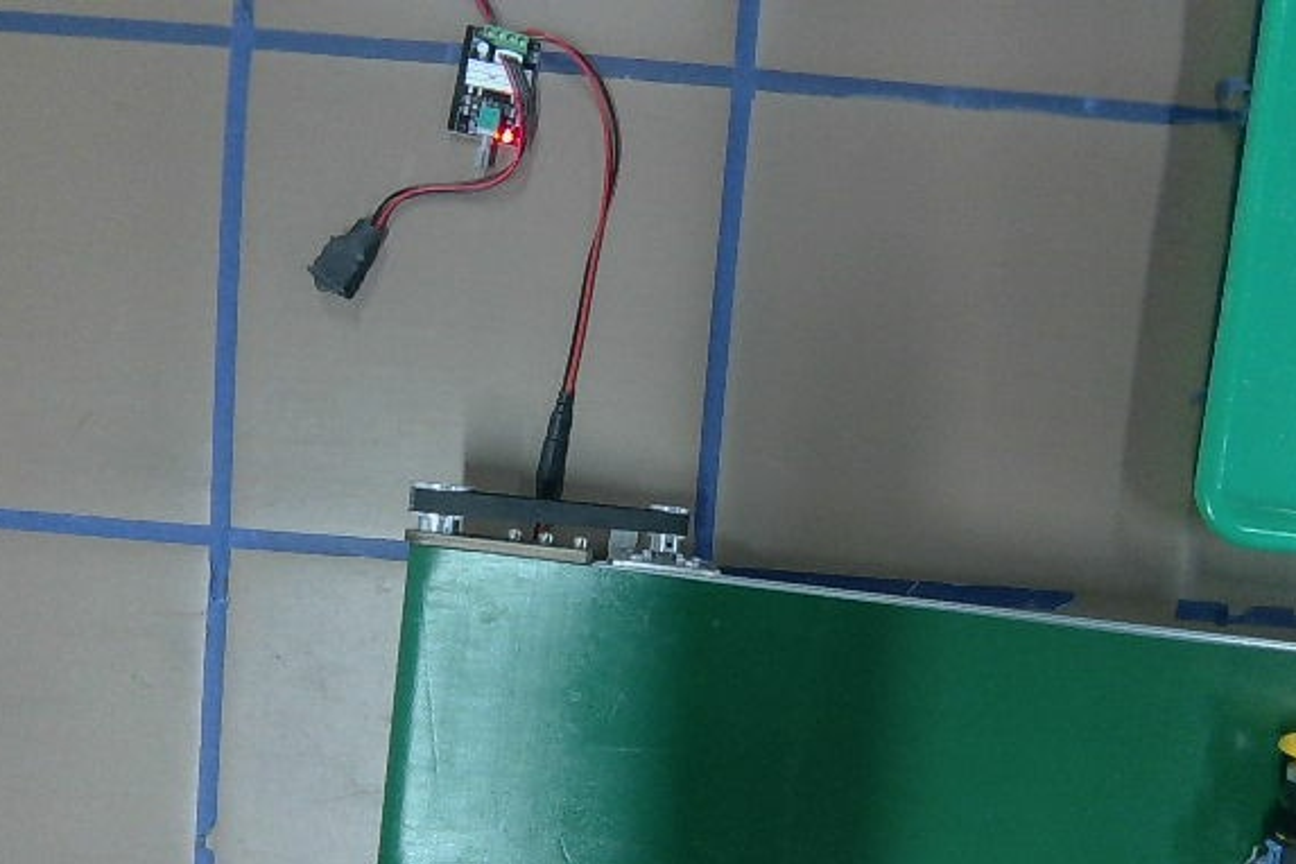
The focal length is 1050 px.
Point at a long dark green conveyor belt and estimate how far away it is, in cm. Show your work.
Pixel: (627, 740)
Edges: (394, 712), (1266, 809)
Apparent size = sqrt((1266 - 394)**2 + (809 - 712)**2) = 877 px
Physical size ~ 38.3 cm
Distance = focal length * physical size / apparent size = 1050 * 38.3 / 877 = 45.9 cm
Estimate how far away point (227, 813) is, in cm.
53.2
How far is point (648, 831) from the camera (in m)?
0.456
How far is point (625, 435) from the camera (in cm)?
51.6
